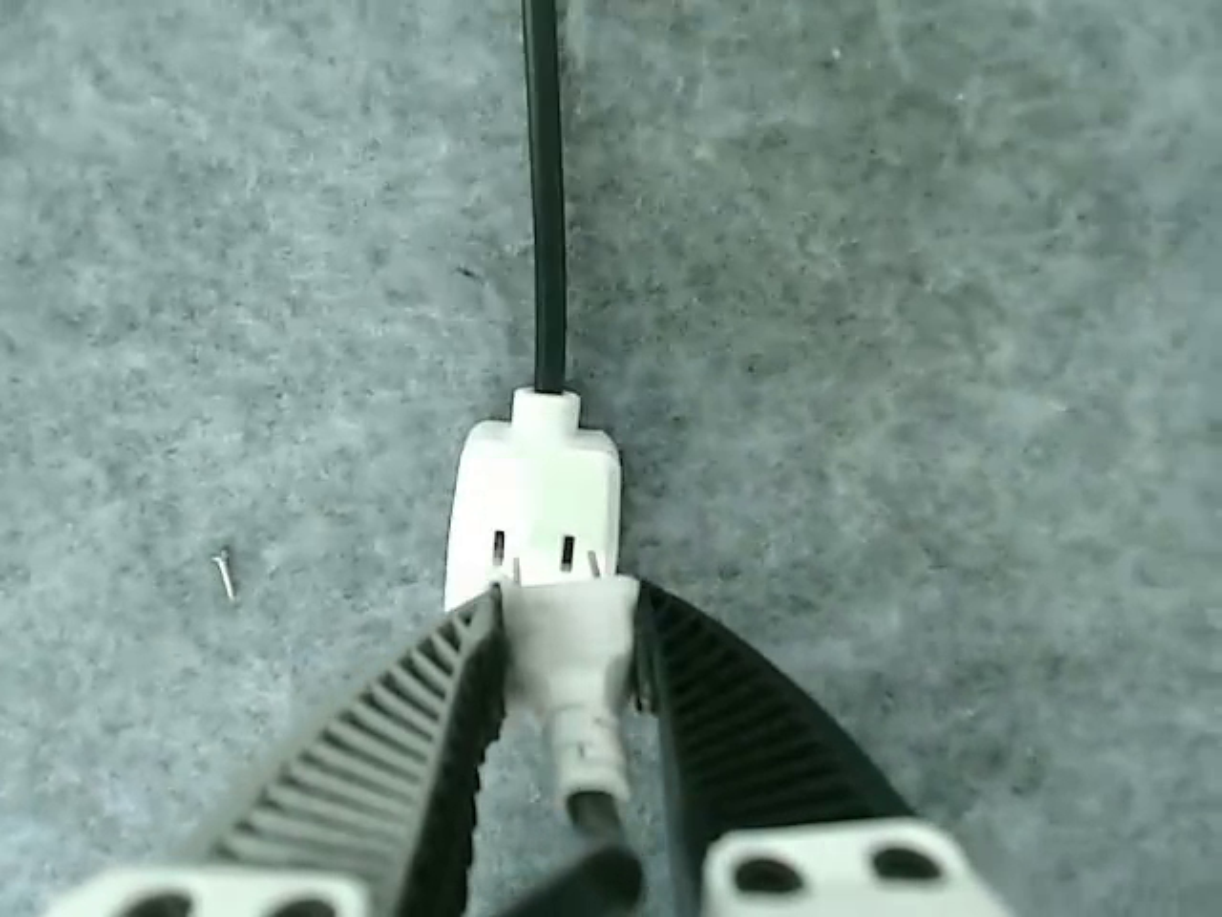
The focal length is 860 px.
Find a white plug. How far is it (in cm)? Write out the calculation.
Pixel: (537, 491)
Opposite edges: (455, 498), (619, 505)
Size in the image = √((619 − 455)² + (505 − 498)²) = 164 px
Actual size ≈ 2.8 cm
Distance from the camera = focal length × actual size / size in the image = 860 × 2.8 / 164 = 14.7 cm
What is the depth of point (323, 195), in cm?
14.9
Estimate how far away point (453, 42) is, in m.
0.144
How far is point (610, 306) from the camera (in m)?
0.158
